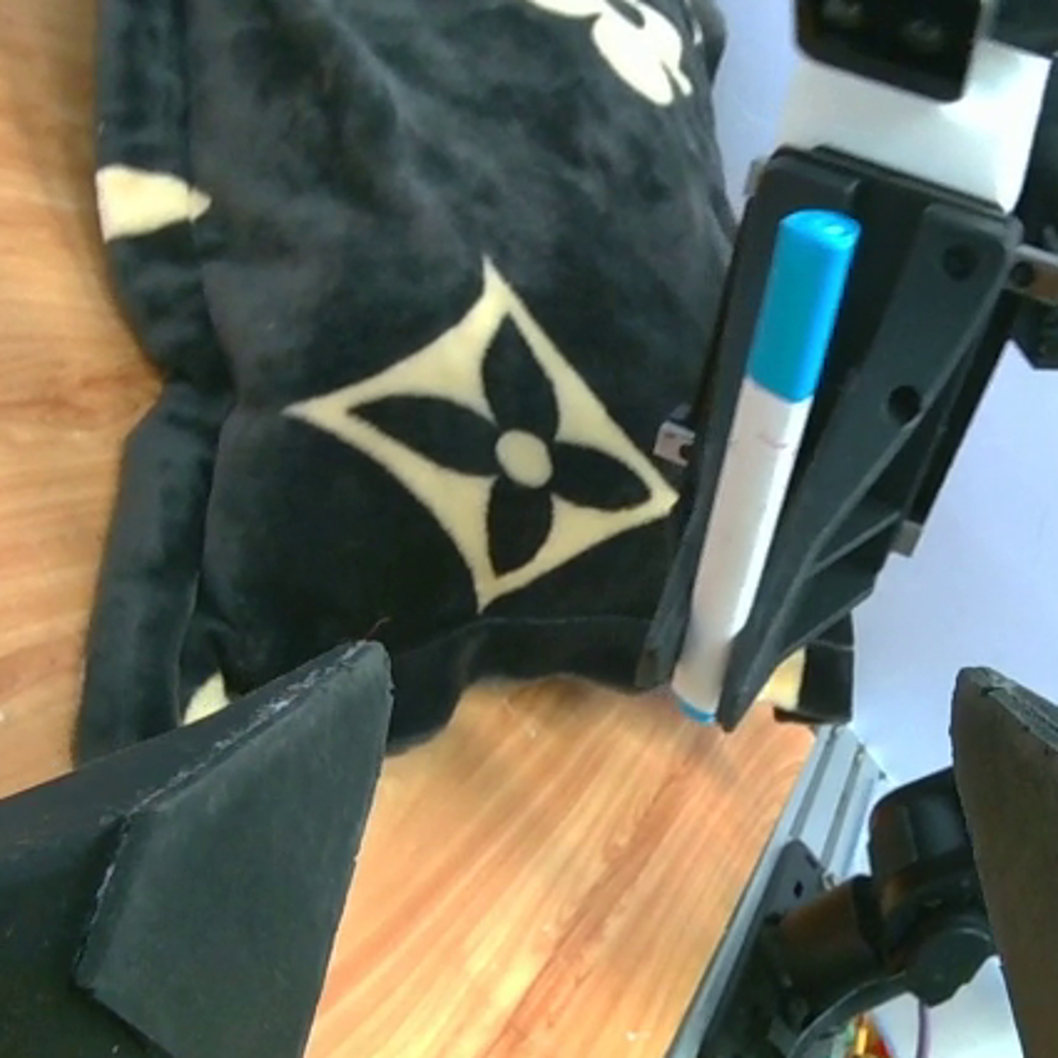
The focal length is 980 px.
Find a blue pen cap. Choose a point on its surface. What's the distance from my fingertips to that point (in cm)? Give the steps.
Where the fingertips would meet: pixel (665, 677), depth ≈ 14.9 cm
Blue pen cap: pixel (812, 255), depth ≈ 15.7 cm
Forward = object depth − fingertip depth = 15.7 − 14.9 = 0.8 cm
Right of the fingertips ≈ 2.4 cm
Down from the fingertips ≈ -6.7 cm
Total distance = √(forward² + right² + down²) = √(0.8² + 2.4² + (-6.7)²) = 7.2 cm
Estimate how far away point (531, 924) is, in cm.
41.0
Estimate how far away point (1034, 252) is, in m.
0.226
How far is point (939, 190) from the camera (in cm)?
22.1
